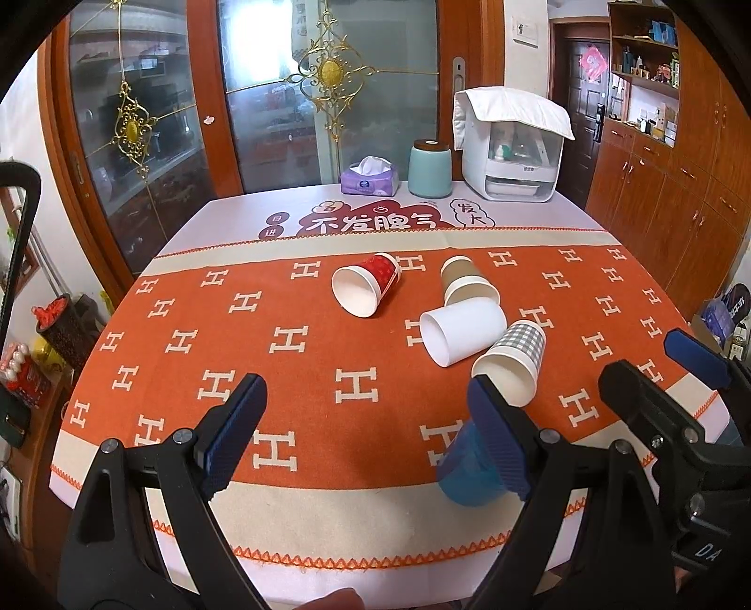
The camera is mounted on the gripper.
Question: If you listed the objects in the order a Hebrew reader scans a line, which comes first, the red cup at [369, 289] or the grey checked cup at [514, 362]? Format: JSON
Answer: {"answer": "the grey checked cup"}

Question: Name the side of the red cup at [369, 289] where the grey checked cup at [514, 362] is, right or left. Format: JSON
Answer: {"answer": "right"}

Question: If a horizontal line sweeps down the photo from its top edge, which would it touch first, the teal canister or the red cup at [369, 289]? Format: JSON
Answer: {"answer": "the teal canister"}

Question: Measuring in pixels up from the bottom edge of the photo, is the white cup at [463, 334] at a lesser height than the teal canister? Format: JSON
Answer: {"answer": "yes"}

